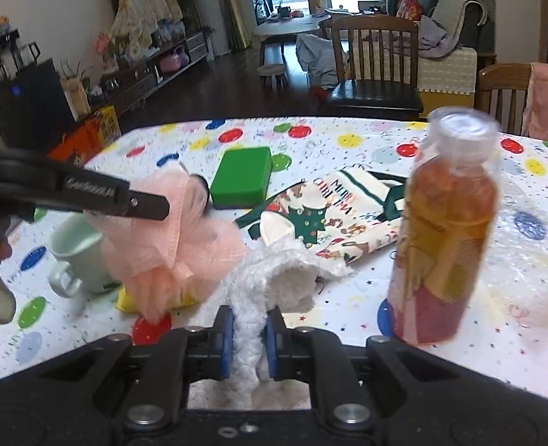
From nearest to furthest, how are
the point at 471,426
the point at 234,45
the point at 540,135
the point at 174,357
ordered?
the point at 471,426
the point at 174,357
the point at 540,135
the point at 234,45

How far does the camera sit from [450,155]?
17.2cm

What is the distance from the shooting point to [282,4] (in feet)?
13.401

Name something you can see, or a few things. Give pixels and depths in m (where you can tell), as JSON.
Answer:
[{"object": "yellow sponge", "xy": [125, 304]}, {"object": "white fluffy towel", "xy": [277, 278], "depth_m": 0.149}]

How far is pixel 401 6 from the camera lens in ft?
9.100

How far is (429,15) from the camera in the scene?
217.0cm

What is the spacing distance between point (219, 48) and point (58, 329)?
4.663m

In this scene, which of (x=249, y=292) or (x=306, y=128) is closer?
(x=249, y=292)

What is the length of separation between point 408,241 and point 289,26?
11.362ft

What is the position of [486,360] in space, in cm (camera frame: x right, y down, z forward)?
(17.8, 11.1, 23.4)

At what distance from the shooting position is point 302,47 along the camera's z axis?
2.287 m

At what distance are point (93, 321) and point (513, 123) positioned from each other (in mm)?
1109

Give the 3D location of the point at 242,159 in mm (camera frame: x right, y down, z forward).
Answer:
(-42, -87, 474)

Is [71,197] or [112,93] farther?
[112,93]

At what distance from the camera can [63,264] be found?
305 millimetres

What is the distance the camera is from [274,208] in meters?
0.352

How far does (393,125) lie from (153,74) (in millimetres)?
3208

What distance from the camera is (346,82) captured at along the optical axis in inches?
64.91
